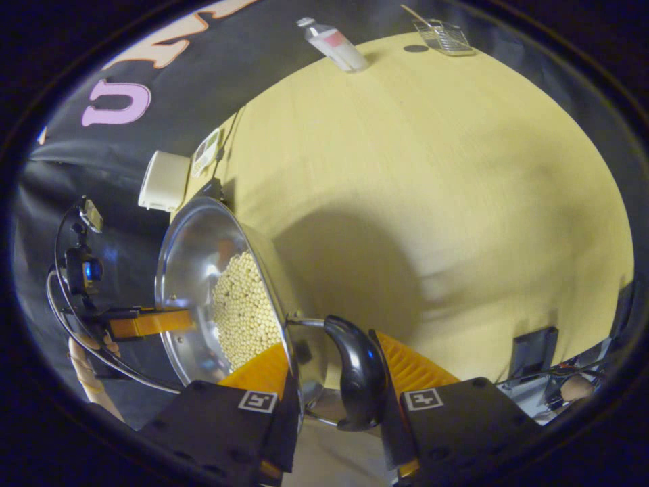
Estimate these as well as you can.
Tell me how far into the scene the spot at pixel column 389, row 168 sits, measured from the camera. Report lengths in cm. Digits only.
25.3
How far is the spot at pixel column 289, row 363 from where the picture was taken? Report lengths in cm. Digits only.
9.5
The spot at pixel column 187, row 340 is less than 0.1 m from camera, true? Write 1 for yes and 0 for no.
0
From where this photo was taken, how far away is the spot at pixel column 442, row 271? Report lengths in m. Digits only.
0.207
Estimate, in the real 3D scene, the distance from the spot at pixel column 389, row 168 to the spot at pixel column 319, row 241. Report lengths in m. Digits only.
0.146
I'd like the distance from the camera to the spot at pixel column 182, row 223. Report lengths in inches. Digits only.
9.0
